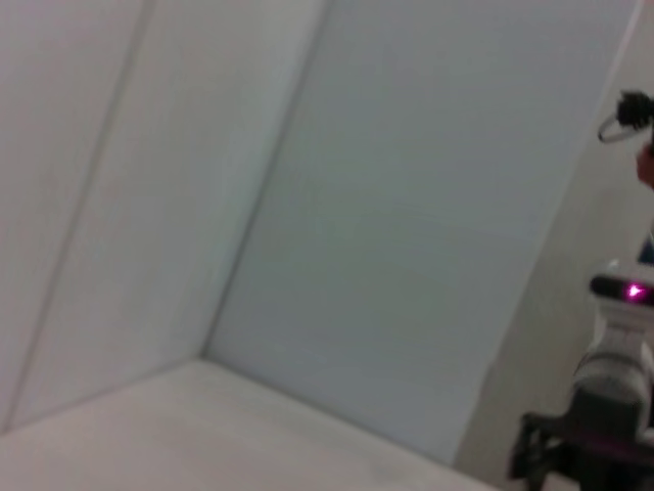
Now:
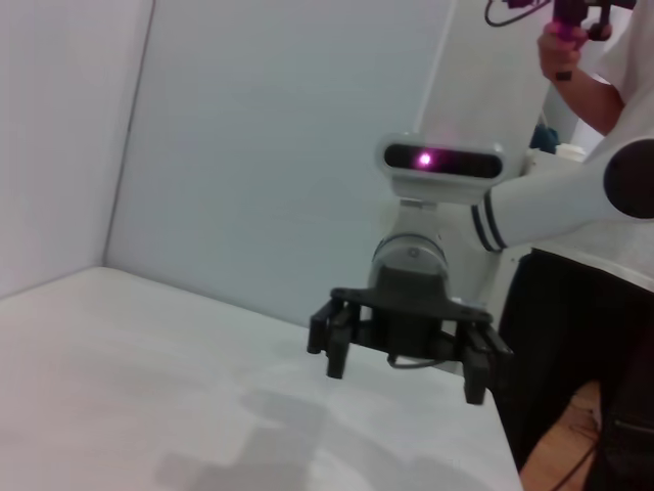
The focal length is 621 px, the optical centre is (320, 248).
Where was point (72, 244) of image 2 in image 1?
[180, 340]
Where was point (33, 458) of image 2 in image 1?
out of view
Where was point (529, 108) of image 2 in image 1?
[638, 228]
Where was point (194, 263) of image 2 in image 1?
[292, 368]
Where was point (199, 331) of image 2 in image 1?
[296, 447]
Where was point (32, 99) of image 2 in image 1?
[171, 207]
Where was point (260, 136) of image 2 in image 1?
[372, 249]
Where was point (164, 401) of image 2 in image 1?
out of view
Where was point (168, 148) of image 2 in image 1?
[281, 252]
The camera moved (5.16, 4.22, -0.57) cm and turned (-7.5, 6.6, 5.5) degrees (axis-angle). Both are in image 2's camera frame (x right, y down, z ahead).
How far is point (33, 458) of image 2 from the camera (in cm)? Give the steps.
Match in image 1: out of view, so can't triangulate
Estimated depth: about 45.7 cm
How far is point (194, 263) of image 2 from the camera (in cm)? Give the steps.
Match in image 1: (292, 368)
Lens distortion: small
With the camera's turn undone = (292, 368) rotated by (7.5, -6.6, -5.5) degrees = (228, 292)
Disparity in x = 228 - 194 = 34 px
Pixels from centre = 228 - 320 = -92 px
Depth = (focal length * move right - pixels from centre * move ahead) / disparity = (621 * 5.16 - (-92) * (-0.57)) / 34 = (3204.36 - 52.44) / 34 = 3151.92 / 34 = 92.7 cm
